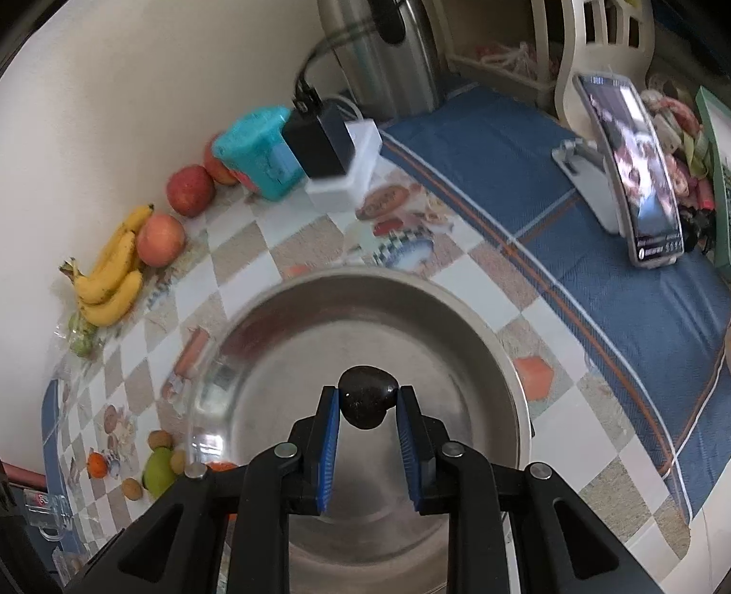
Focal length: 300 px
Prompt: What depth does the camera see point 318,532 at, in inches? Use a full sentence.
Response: The estimated depth of point 318,532 from the camera is 6.0 inches.

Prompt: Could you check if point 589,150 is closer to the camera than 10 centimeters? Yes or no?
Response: No.

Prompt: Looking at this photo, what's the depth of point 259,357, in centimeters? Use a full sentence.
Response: The depth of point 259,357 is 21.8 centimeters.

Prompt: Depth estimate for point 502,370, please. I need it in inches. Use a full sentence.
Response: In this image, the depth of point 502,370 is roughly 5.5 inches.

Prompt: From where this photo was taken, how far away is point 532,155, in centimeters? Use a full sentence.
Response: Point 532,155 appears at a camera distance of 23.9 centimeters.

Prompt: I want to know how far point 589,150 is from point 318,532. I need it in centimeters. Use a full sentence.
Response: The Euclidean distance from point 589,150 to point 318,532 measures 40.1 centimeters.

